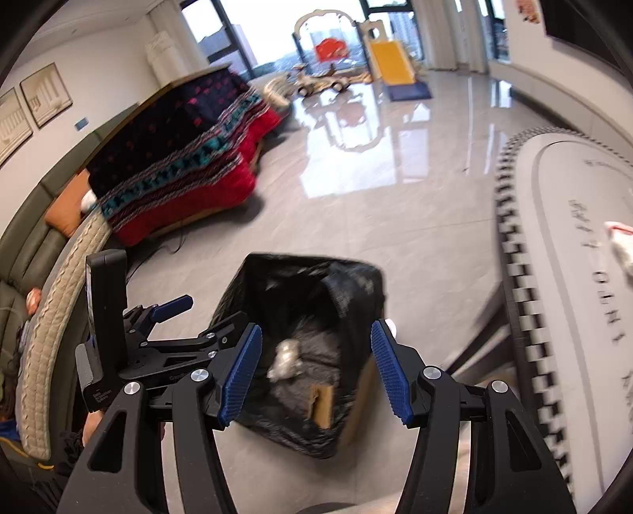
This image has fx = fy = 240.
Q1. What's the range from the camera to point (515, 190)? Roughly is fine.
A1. Approx. 20 cm.

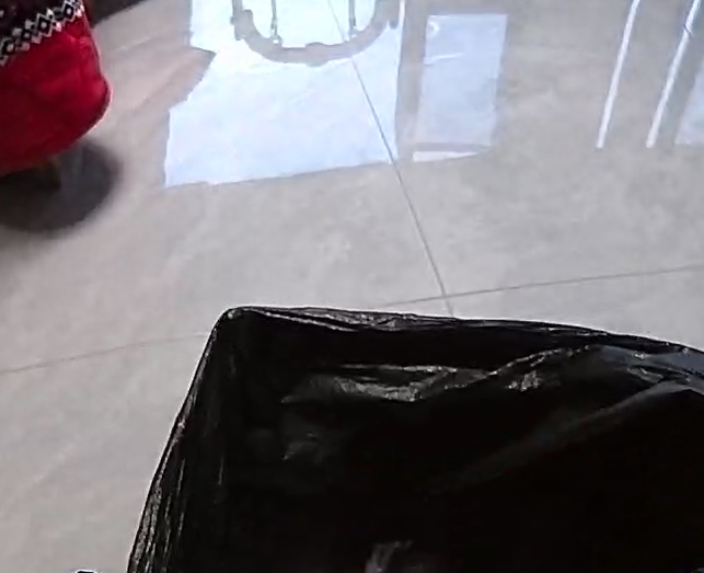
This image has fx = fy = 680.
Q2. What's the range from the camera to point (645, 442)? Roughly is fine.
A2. Approx. 30 cm.

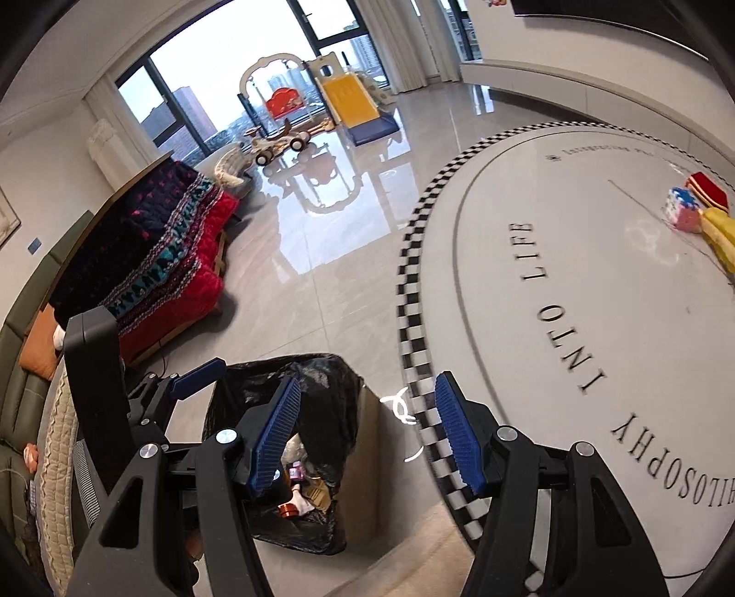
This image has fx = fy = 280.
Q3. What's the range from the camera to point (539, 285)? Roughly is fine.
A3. Approx. 21 cm.

